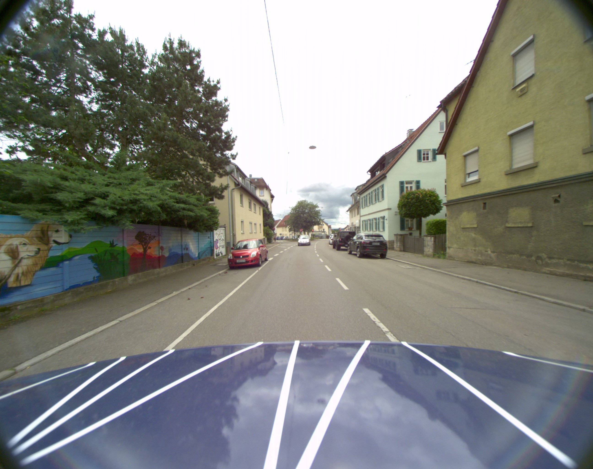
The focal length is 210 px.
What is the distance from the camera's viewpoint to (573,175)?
6.14 metres

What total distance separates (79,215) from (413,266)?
12.6 meters

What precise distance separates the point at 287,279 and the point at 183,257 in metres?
6.10

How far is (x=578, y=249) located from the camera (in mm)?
6076

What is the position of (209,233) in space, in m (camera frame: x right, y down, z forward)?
(-5.68, -0.20, 13.40)

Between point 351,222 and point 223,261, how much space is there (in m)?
31.0

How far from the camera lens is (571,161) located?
6.19 meters

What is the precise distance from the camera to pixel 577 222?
607 cm

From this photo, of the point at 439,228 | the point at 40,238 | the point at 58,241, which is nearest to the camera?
the point at 40,238

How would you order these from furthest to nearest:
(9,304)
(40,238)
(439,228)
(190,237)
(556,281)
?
(439,228)
(190,237)
(556,281)
(40,238)
(9,304)

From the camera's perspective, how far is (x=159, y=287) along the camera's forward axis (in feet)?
24.2

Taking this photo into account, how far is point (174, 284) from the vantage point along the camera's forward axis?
786 cm

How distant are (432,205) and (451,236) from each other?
5.46 metres

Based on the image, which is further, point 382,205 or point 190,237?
point 382,205

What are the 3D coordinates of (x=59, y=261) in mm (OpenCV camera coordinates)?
(-5798, 593, 5069)

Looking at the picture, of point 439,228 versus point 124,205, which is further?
point 439,228

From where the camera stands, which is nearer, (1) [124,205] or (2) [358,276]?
(1) [124,205]

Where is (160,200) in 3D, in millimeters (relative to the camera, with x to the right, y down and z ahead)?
(-4339, -1134, 6587)

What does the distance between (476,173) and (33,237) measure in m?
15.3

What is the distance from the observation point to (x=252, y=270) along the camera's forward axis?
426 inches

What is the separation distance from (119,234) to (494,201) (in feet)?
43.8

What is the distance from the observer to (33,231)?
15.0 feet

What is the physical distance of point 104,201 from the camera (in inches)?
206
